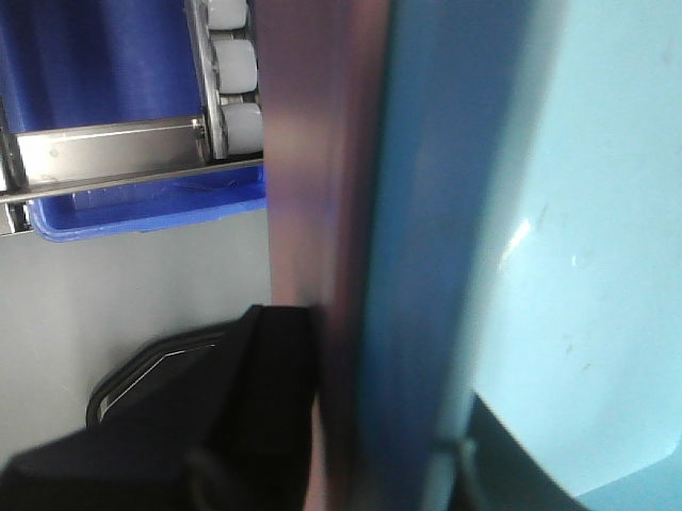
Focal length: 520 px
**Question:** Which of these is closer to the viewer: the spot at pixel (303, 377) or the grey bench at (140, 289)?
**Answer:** The nearer one is the spot at pixel (303, 377).

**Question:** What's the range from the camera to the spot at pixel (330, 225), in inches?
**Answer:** The spot at pixel (330, 225) sits about 3.3 in away.

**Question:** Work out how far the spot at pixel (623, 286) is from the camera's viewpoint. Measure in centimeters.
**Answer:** About 18.1 cm.

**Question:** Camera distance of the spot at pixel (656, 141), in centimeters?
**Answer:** The camera is 15.9 cm from the spot at pixel (656, 141).

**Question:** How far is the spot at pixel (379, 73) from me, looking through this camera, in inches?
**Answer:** Its depth is about 2.6 in.

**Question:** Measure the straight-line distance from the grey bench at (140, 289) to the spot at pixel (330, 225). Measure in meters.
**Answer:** Close to 0.881 m.

